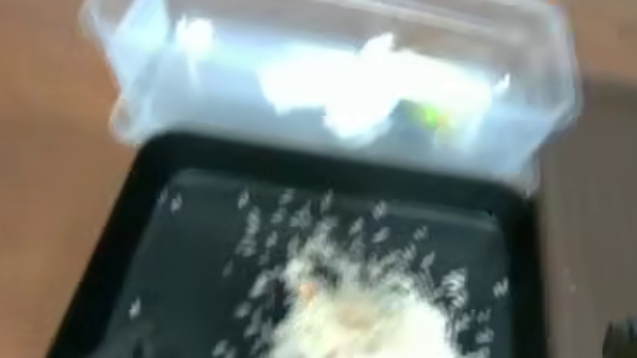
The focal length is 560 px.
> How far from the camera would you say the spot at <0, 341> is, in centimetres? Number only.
34.9
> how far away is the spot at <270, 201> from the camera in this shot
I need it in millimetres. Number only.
411
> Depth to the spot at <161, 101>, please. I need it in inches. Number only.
16.0
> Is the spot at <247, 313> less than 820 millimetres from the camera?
Yes.
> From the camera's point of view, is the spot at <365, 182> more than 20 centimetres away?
Yes.
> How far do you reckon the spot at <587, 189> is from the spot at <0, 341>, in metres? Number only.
0.418
